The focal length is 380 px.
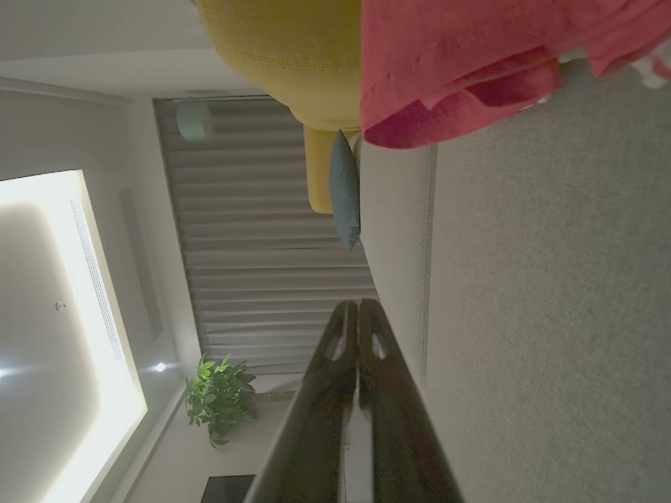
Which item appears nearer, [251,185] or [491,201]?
[491,201]

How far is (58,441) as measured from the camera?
8.617 ft

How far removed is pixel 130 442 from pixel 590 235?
4.109 metres

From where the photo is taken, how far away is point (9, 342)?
7.640 feet

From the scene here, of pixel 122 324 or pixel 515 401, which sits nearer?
pixel 515 401

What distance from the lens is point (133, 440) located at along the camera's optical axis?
3.369 metres

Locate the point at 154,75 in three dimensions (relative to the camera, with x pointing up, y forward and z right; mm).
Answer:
(1064, 2410, -1097)

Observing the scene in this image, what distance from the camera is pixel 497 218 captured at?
0.240m

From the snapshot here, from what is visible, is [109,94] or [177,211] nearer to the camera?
[109,94]

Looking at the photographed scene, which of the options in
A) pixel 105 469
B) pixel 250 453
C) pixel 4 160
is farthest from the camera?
pixel 250 453

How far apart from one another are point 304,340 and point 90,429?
2.145m

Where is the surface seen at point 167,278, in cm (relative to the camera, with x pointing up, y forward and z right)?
(-29.9, 408.8, -178.8)

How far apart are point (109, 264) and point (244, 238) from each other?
123.9cm

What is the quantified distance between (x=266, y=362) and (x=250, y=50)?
427.4cm

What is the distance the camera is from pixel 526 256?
20.7cm

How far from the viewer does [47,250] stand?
8.773ft

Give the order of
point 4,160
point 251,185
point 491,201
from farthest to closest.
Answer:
1. point 251,185
2. point 4,160
3. point 491,201

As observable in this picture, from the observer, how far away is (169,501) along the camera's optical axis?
112.63 inches

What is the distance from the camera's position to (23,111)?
2.436 m

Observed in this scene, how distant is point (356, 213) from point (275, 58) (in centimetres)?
122.7

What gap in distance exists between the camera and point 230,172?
3.827m

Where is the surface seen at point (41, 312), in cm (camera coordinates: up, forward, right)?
(-41.9, 259.8, -200.7)

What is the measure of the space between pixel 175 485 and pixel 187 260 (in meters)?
2.145
